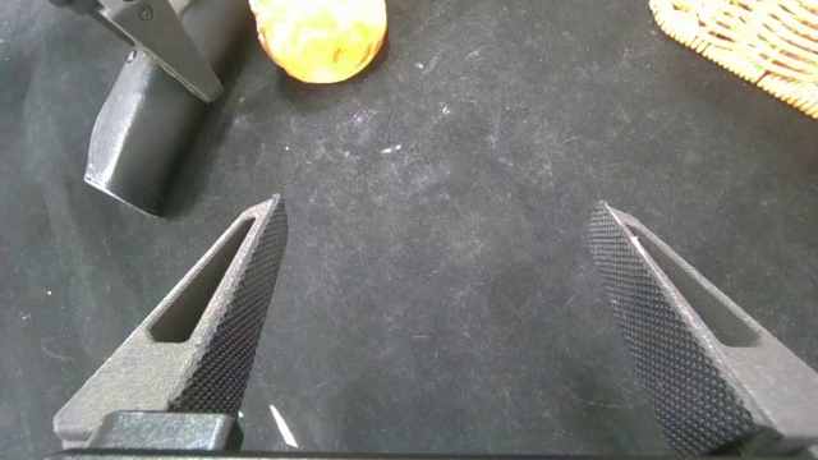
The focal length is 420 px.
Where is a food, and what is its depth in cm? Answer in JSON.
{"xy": [322, 36], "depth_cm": 22.1}
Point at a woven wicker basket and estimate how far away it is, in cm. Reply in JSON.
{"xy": [754, 36], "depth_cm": 17.8}
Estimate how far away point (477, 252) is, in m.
0.197
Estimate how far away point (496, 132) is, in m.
0.214
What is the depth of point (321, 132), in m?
0.241
